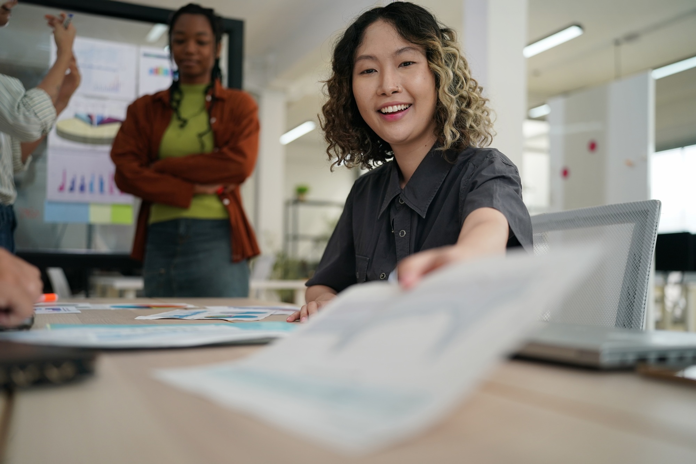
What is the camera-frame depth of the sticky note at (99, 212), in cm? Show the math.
Opposite edges: (89, 213), (110, 213)
Real span across the view ≈ 10.1 cm
Apparent span = 110 - 89 = 21 px
Focal length ≈ 580 px
Distance from the camera = focal length × real span / apparent span = 580 × 10.1 / 21 = 279.0 cm
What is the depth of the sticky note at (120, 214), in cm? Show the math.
Opposite edges: (110, 214), (133, 214)
Real span across the view ≈ 10.7 cm
Apparent span = 133 - 110 = 23 px
Distance from the camera = focal length × real span / apparent span = 580 × 10.7 / 23 = 269.8 cm
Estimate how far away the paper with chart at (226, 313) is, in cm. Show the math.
Opposite edges: (136, 318), (298, 309)
Real span across the view ≈ 29.6 cm
Apparent span = √((298 - 136)² + (318 - 309)²) = 162 px
Distance from the camera = focal length × real span / apparent span = 580 × 29.6 / 162 = 106.0 cm
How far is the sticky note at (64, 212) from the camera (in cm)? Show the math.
Opposite edges: (44, 211), (88, 214)
Real span across the view ≈ 20.3 cm
Apparent span = √((88 - 44)² + (214 - 211)²) = 44 px
Distance from the camera = focal length × real span / apparent span = 580 × 20.3 / 44 = 267.6 cm
